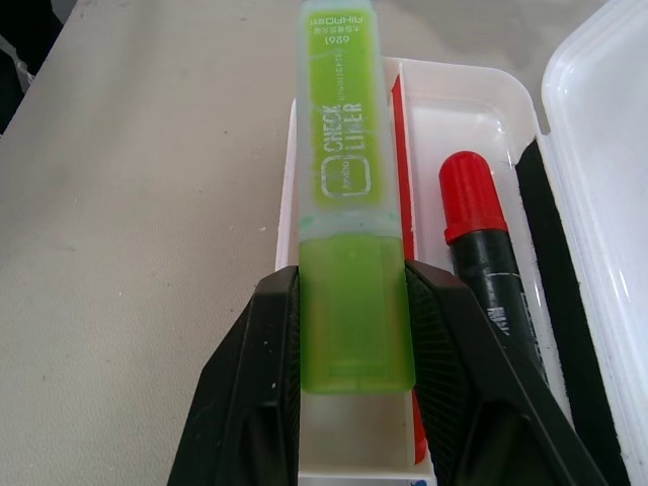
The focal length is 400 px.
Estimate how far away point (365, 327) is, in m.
0.086
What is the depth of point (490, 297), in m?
0.114
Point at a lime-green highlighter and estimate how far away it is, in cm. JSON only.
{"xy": [349, 204], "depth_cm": 9.5}
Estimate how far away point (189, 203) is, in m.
0.138
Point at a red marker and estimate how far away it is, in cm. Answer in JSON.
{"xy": [476, 212], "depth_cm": 12.6}
